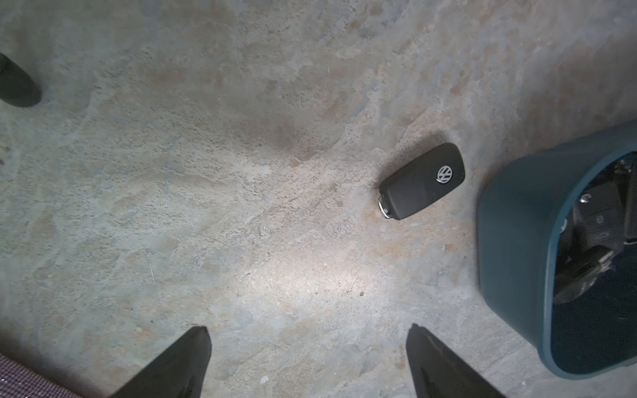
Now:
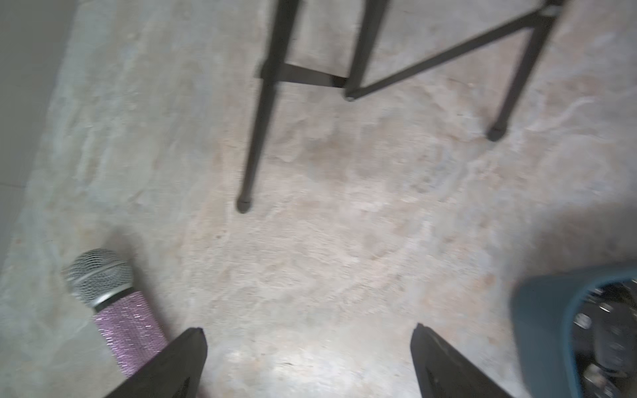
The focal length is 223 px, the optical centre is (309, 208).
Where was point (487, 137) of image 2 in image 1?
out of view
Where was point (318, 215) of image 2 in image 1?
[185, 96]
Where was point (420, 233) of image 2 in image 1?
[364, 114]
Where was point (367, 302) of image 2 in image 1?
[290, 228]
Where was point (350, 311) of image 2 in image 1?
[267, 245]
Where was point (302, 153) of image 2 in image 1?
out of view
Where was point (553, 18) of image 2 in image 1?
out of view
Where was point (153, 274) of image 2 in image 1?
out of view
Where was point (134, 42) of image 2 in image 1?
out of view
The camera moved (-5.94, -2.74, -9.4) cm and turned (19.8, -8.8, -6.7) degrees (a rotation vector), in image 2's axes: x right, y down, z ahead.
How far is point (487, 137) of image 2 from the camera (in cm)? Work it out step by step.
Same point in image 1: out of view, so can't triangulate
Estimated depth ≈ 26.1 cm
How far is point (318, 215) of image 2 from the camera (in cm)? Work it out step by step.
Same point in image 1: (185, 96)
Lens distortion: small, but non-square pixels can throw off triangulation
Estimated depth ≈ 25.8 cm
